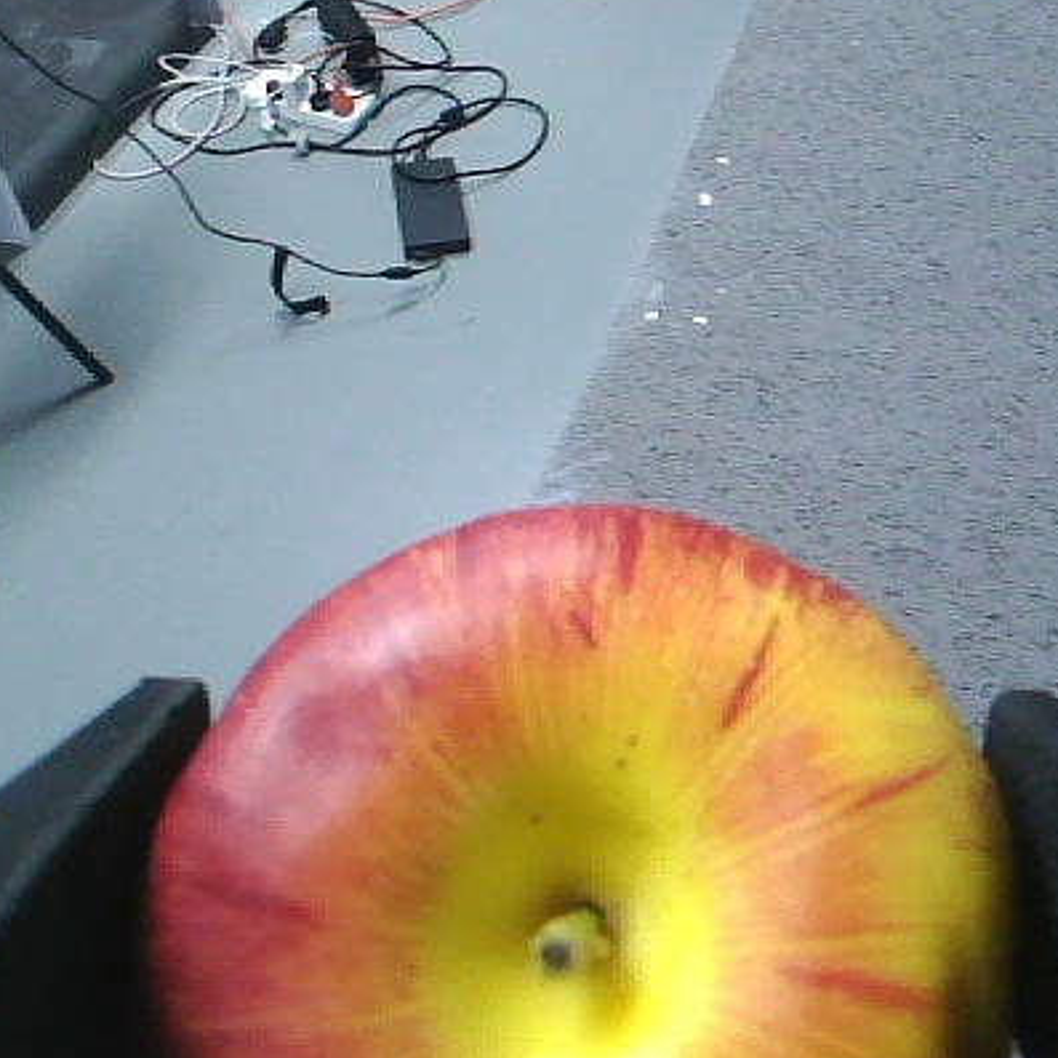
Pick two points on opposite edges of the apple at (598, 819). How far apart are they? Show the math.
Real size ≈ 6.4 cm
Edge pixels: (161, 819), (1000, 819)
Size in the image = 1000 - 161 = 839 px
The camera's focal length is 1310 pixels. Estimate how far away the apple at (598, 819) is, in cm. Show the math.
Depth = focal length × real size / size in the image = 1310 × 6.4 / 839 = 10.0 cm
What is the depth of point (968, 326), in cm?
58.3
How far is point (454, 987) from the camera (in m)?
0.093
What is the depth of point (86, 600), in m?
1.544
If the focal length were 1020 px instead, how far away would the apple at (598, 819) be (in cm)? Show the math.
Depth = focal length × real size / size in the image = 1020 × 6.4 / 839 = 7.8 cm
